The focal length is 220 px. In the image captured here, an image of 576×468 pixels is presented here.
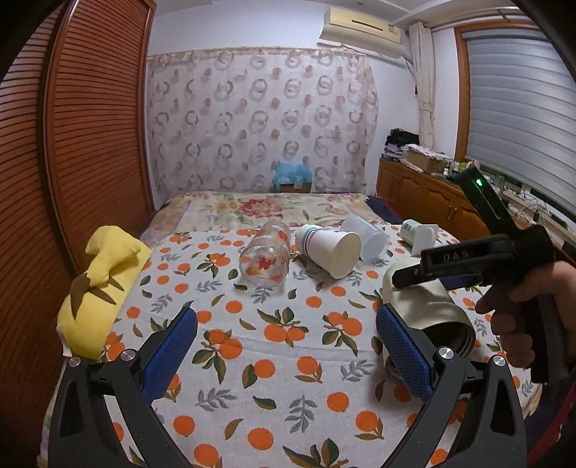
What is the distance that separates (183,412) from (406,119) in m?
2.822

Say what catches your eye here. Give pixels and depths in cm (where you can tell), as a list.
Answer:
- wooden closet doors (72, 144)
- bed (281, 364): 19.7 cm
- mug (419, 234): 36.3 cm
- frosted cup (365, 236): 33.9 cm
- glass (265, 257)
- cabinet (428, 198): 151.6 cm

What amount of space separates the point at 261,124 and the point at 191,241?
187.2 cm

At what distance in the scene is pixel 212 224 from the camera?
1063mm

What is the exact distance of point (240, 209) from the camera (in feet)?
4.127

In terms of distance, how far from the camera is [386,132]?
6.698ft

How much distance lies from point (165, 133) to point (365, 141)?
2.047 m

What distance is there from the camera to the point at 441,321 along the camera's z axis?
0.463 feet

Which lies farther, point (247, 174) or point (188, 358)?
point (247, 174)

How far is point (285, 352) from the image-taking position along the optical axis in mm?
209

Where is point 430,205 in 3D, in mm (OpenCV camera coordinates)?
(1156, -328, 1510)

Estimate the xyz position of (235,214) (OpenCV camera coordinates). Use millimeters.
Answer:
(-290, -170, 1197)

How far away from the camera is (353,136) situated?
79.04 inches

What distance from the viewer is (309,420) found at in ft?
0.475

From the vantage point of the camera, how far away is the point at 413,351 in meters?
0.071

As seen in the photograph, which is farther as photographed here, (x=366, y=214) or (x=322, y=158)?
(x=322, y=158)

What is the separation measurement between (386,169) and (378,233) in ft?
7.107
